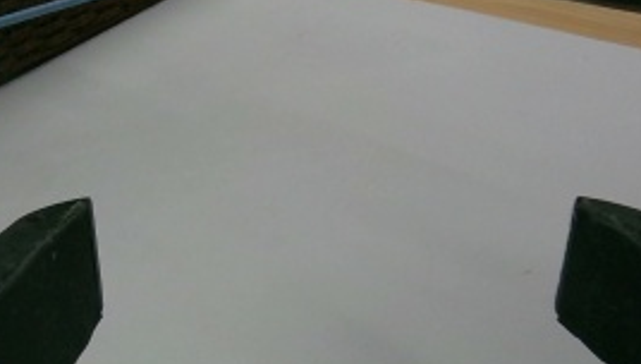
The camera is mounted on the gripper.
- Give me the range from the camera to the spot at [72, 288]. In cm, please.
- 7.8 cm.
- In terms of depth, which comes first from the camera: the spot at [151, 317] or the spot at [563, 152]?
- The spot at [151, 317].
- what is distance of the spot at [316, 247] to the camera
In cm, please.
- 25.9 cm.
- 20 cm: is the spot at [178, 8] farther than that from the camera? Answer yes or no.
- Yes.
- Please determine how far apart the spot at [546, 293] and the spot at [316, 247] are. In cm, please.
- 10.4 cm.
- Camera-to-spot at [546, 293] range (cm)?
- 23.1 cm.
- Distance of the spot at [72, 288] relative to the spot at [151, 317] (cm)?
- 16.8 cm.
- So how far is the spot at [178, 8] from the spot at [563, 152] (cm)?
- 35.6 cm.
